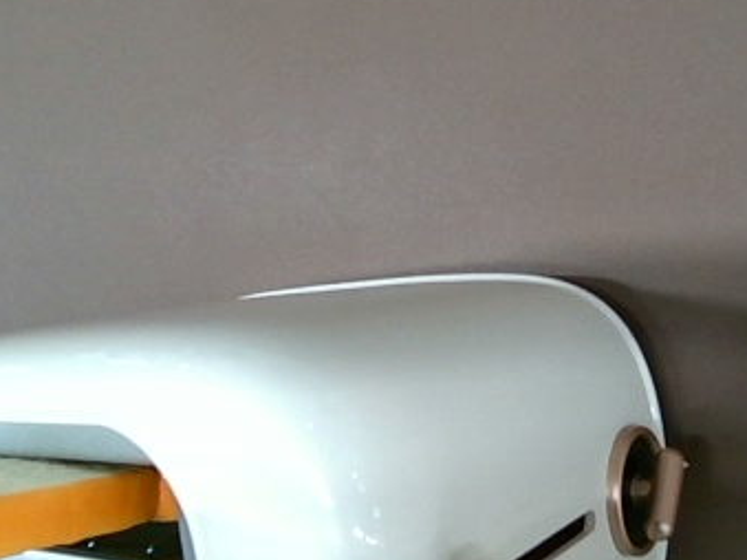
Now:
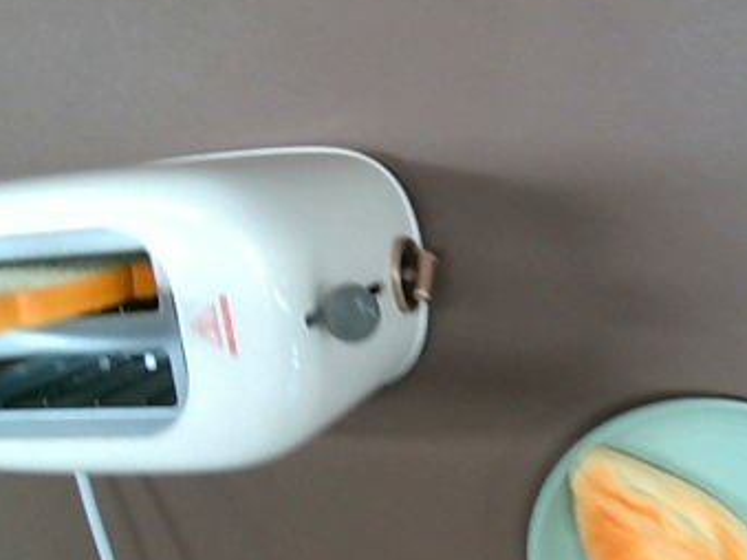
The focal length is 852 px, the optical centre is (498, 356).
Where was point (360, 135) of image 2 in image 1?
[567, 250]
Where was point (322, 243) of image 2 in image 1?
[467, 461]
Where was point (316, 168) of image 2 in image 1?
[485, 312]
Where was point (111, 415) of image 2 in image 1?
out of view
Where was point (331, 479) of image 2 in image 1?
out of view
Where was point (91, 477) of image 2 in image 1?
out of view
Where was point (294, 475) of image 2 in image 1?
out of view
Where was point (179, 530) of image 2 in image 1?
out of view
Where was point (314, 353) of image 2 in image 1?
out of view
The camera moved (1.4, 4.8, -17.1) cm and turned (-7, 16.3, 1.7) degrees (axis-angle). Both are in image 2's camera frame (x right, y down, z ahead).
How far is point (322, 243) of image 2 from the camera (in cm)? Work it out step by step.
Match in image 1: (467, 461)
Lens distortion: small
Without the rotation = (467, 461) rotated by (7, -16.3, -1.7) degrees = (218, 363)
Disparity in y = 363 - 243 = 120 px
Pixels from centre = 363 - 356 = 7 px
Depth = (focal length × move down - pixels from centre × move ahead) / disparity = (852 × 4.8 - 7 × (-17.1)) / 120 = (4089.6 - (-119.7)) / 120 = 4209.3 / 120 = 35.1 cm
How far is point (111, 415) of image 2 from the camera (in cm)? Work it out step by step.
Match in image 1: out of view, so can't triangulate
Depth ≈ 36.7 cm
